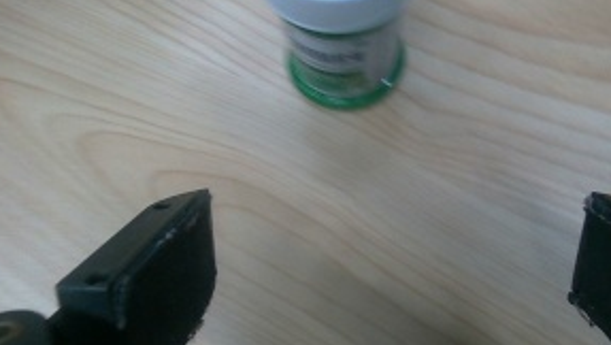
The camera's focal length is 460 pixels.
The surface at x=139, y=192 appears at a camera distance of 151 mm.
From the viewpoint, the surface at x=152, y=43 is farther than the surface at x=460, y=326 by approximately 46 mm.
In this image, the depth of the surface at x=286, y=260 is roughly 138 mm.
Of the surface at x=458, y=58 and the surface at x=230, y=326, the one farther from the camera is the surface at x=458, y=58.
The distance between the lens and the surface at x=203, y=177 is 150 mm.
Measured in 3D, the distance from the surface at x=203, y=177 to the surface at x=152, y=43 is 55 mm.
